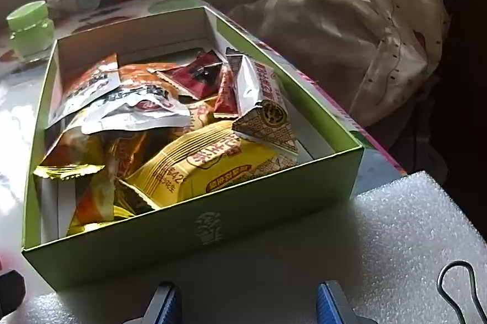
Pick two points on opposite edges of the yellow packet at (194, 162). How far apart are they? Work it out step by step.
True size ≈ 6.2 cm
Opposite edges: (128, 184), (259, 142)
Size in the image = √((259 - 128)² + (184 - 142)²) = 138 px
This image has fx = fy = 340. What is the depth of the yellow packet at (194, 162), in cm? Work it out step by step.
Depth = focal length · true size / size in the image = 340 · 6.2 / 138 = 15.3 cm
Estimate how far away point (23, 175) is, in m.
0.185
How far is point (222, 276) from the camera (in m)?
0.137
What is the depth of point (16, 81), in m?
0.287
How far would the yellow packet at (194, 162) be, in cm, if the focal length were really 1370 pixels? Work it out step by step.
Depth = focal length · true size / size in the image = 1370 · 6.2 / 138 = 61.6 cm
